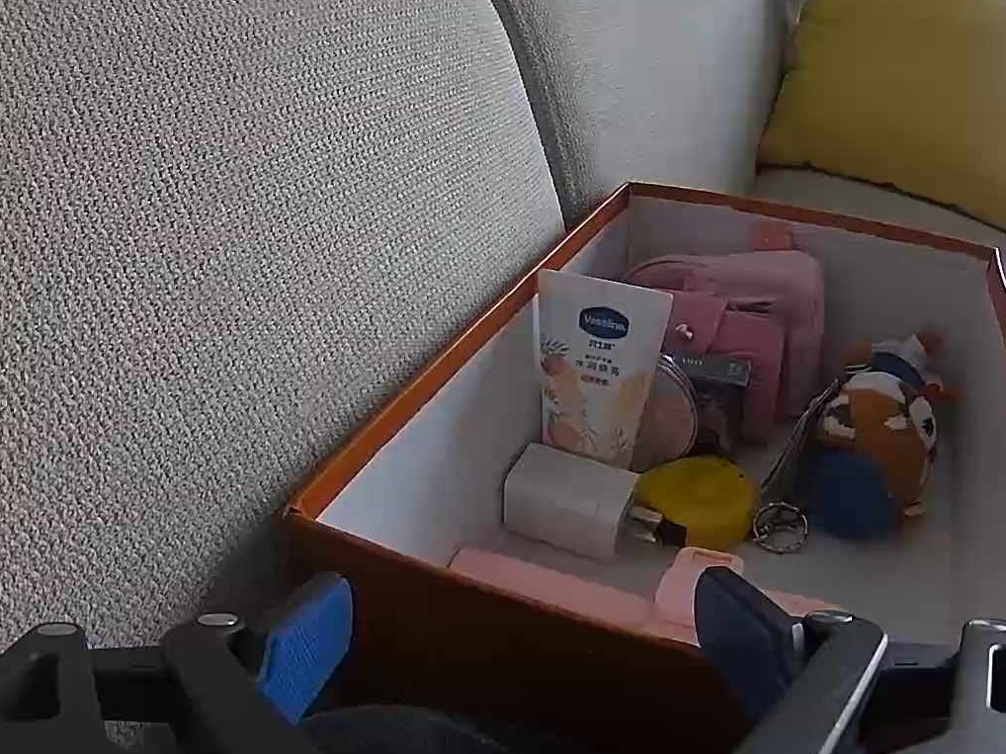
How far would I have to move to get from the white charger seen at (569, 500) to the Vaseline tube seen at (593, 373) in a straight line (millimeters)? roughly 55mm
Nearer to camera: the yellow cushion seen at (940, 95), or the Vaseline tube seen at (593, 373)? the Vaseline tube
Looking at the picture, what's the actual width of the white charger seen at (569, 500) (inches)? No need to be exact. roughly 2in
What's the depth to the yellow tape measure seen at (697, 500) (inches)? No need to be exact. roughly 13in
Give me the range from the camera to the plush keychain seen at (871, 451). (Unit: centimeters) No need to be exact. roughly 31cm
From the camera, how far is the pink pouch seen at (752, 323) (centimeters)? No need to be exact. roughly 36cm
